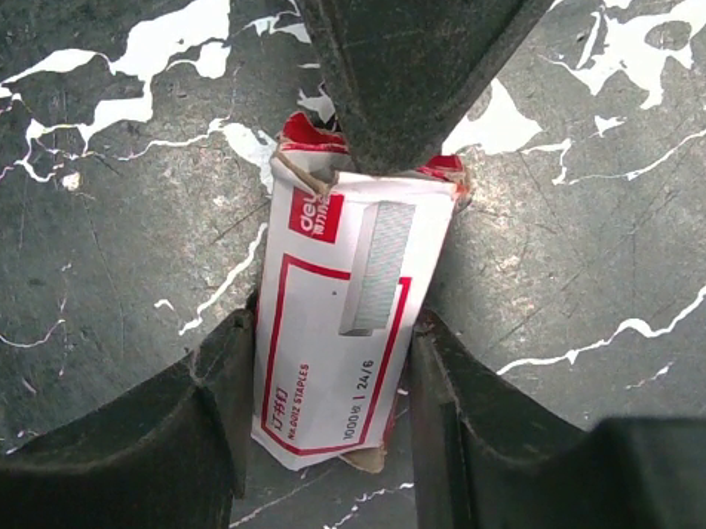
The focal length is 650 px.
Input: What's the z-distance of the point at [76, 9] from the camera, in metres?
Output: 0.140 metres
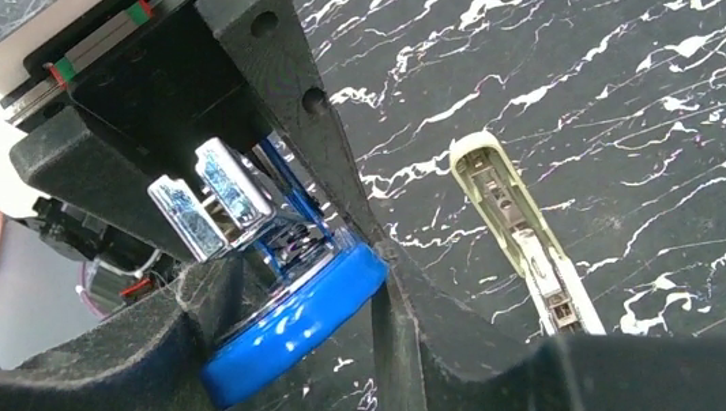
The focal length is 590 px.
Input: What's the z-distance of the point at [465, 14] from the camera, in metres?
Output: 0.542 metres
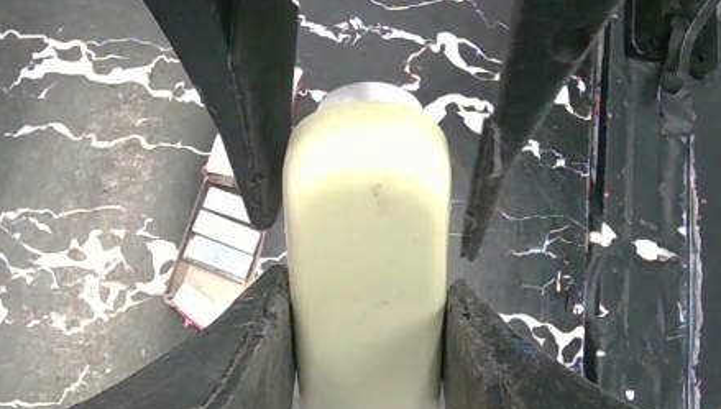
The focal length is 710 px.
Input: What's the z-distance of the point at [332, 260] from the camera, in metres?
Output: 0.119 metres
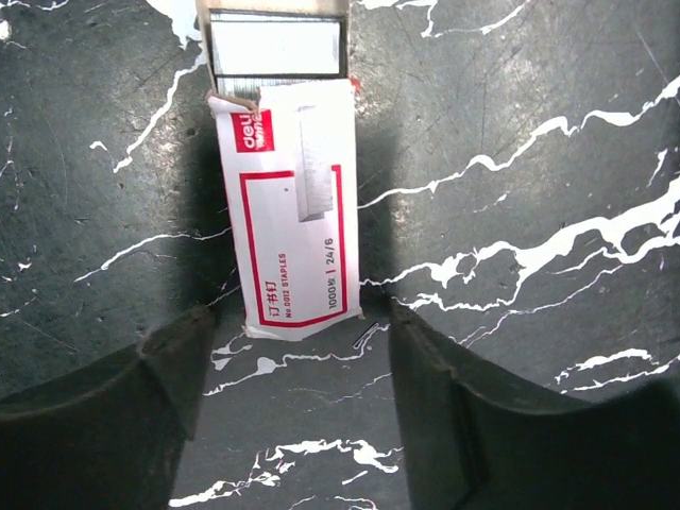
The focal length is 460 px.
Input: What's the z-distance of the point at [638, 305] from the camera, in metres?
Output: 0.165 metres
